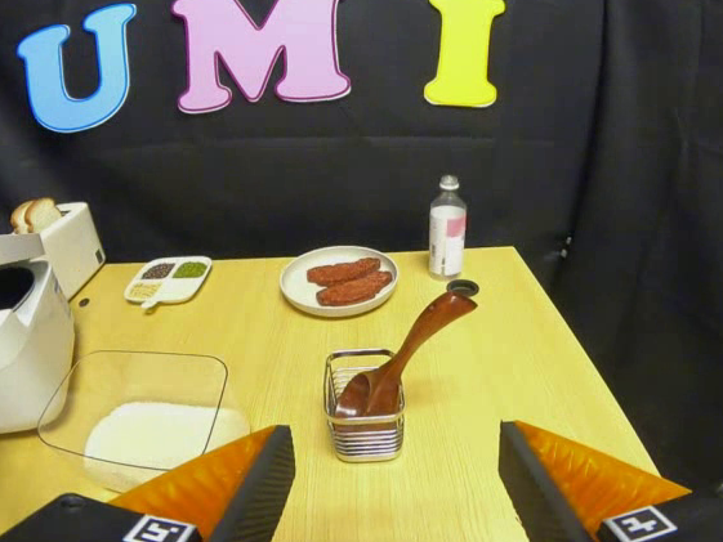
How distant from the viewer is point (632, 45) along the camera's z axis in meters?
0.62

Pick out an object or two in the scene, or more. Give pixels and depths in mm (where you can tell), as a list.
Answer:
- plate [338, 280]: 706 mm
- toaster [61, 243]: 674 mm
- clear tray [132, 402]
- wooden spoon [404, 344]
- wire chopstick holder [365, 430]
- small bottle [446, 231]: 657 mm

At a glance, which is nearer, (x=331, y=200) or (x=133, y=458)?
(x=133, y=458)

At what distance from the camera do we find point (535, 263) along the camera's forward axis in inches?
39.46

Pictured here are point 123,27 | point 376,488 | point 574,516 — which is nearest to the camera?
point 574,516

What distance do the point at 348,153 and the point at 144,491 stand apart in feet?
2.67

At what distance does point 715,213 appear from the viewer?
0.54 meters

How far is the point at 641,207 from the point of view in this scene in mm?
723

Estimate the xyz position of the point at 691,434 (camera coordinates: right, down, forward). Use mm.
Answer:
(681, 408, 599)

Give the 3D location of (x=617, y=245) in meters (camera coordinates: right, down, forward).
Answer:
(0.574, -0.059, 0.804)

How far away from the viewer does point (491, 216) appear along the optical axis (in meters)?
0.92

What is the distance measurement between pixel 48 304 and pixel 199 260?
36.7cm

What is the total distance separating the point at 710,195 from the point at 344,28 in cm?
79.1

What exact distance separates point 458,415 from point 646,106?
0.77 m

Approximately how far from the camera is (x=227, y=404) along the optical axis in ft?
1.43

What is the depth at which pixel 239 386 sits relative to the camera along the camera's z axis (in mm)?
507

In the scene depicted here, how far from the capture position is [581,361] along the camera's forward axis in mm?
486
